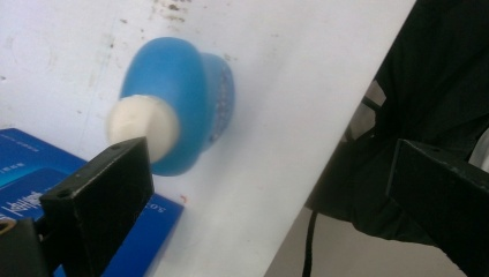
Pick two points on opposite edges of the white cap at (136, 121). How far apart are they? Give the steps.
True span ~ 3.1 cm
Edge pixels: (112, 110), (175, 139)
Span in pixels = sqrt((175 - 112)**2 + (139 - 110)**2) = 69 px
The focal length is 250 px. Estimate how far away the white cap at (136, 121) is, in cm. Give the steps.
Depth = focal length * true span / span in pixels = 250 * 3.1 / 69 = 11.2 cm
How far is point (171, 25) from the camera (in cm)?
28.5
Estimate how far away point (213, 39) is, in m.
0.29
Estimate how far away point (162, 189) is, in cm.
33.1
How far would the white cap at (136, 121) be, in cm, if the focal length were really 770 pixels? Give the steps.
Depth = focal length * true span / span in pixels = 770 * 3.1 / 69 = 34.6 cm
